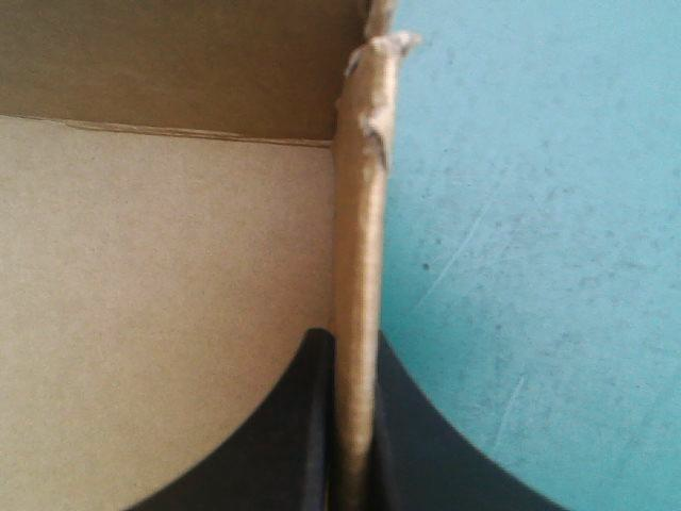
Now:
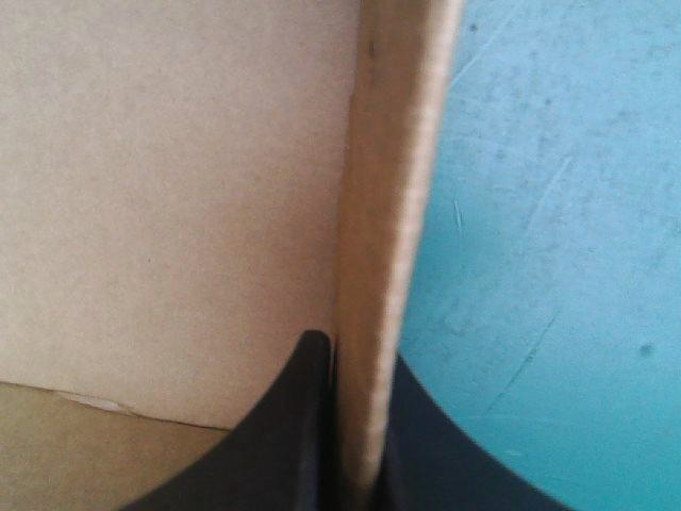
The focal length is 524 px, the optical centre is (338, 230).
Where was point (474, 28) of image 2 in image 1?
[425, 267]
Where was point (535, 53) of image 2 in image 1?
[481, 287]
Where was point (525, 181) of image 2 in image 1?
[486, 400]
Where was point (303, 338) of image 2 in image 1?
on the gripper
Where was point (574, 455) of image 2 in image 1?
out of view
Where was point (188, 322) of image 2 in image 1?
out of view
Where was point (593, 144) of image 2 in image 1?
[544, 365]
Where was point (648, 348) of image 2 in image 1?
out of view
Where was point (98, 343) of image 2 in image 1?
out of view
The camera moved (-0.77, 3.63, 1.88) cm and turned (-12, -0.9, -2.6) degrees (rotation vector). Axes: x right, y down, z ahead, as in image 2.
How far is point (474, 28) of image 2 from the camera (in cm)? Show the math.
Match in image 1: (425, 267)
Lens distortion: small
With the camera's turn undone = (425, 267) rotated by (12, 0.9, 2.6) degrees = (435, 161)
Disparity in y = 161 - 28 = 133 px
Pixels from centre = 161 - 230 = -69 px
Depth = (focal length × move down - pixels from centre × move ahead) / disparity = (524 × 3.63 - (-69) × 1.88) / 133 = (1902.12 - (-129.72)) / 133 = 2031.84 / 133 = 15.3 cm
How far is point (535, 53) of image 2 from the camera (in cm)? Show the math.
Match in image 1: (481, 287)
Lens distortion: small
With the camera's turn undone = (481, 287) rotated by (12, 0.9, 2.6) degrees = (489, 184)
Disparity in y = 184 - 53 = 131 px
Pixels from centre = 184 - 230 = -46 px
Depth = (focal length × move down - pixels from centre × move ahead) / disparity = (524 × 3.63 - (-46) × 1.88) / 131 = (1902.12 - (-86.48)) / 131 = 1988.6 / 131 = 15.2 cm
